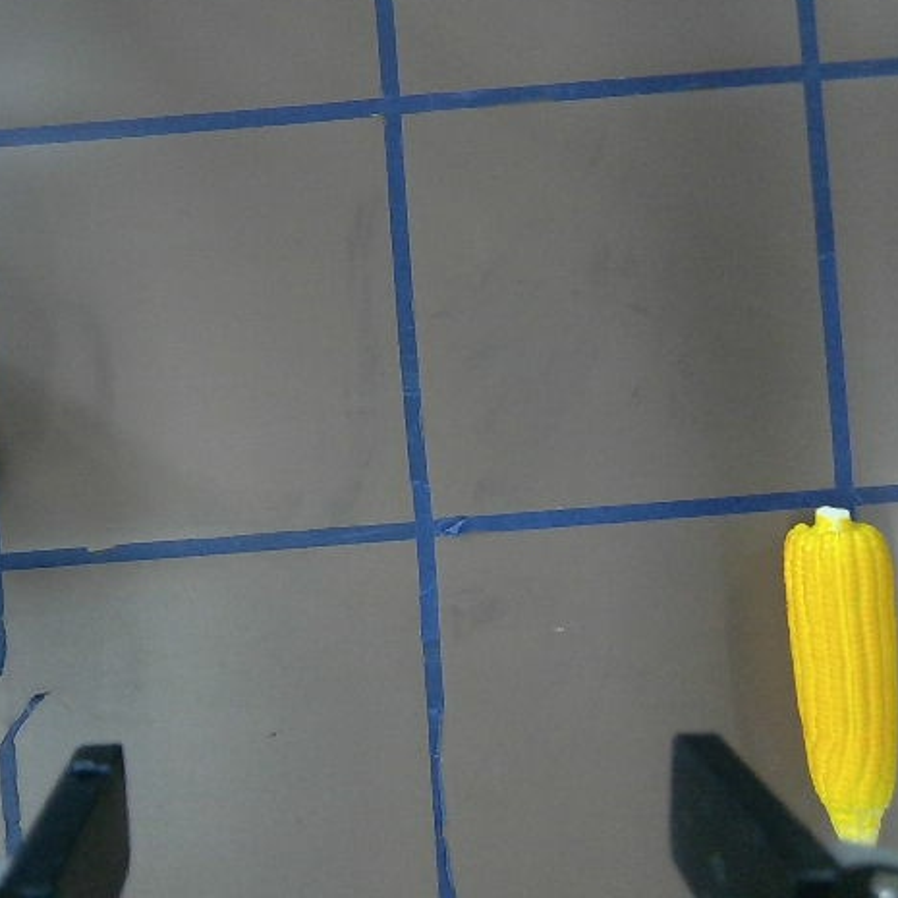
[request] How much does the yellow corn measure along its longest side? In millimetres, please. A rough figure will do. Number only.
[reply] 179
